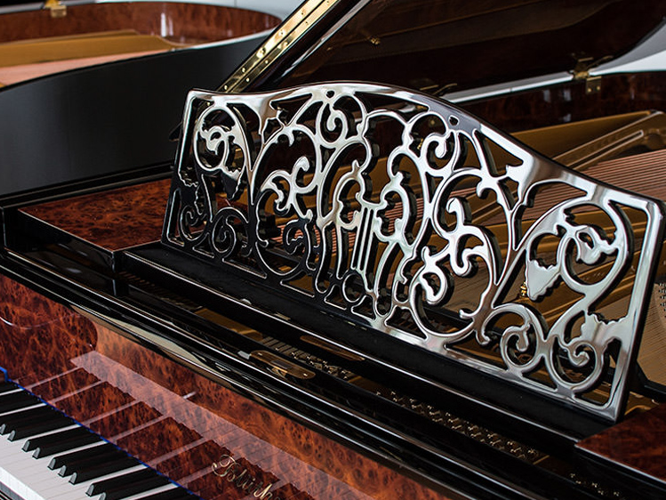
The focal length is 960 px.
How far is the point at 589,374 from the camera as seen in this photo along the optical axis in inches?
51.5

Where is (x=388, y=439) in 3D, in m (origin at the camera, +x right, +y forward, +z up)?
(0.08, 1.33, -0.26)

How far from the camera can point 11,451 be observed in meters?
1.80

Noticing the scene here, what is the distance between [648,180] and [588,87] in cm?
82

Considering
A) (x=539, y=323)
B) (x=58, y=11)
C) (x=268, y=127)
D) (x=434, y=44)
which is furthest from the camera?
(x=58, y=11)

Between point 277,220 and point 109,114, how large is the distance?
2.26 meters

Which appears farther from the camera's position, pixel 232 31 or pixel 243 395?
pixel 232 31

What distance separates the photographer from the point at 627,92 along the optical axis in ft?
11.1

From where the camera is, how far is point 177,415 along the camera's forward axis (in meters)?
1.63

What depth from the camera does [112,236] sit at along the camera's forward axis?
1.99 metres

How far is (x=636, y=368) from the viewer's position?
1264mm

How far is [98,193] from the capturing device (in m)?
2.24

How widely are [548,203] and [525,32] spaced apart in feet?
2.66

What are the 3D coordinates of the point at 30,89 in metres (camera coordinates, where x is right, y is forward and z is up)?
(-1.19, 3.75, 0.63)

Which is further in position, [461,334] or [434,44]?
[434,44]

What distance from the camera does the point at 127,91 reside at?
4.11 metres

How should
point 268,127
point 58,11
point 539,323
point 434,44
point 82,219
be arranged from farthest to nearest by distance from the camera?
point 58,11 → point 434,44 → point 82,219 → point 268,127 → point 539,323

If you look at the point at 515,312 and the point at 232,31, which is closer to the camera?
the point at 515,312

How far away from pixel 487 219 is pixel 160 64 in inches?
96.4

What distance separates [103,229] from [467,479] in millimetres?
1073

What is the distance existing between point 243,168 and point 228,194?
0.20ft

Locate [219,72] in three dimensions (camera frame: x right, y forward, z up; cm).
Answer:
(-51, 431, 80)

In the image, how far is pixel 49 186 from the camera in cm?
225
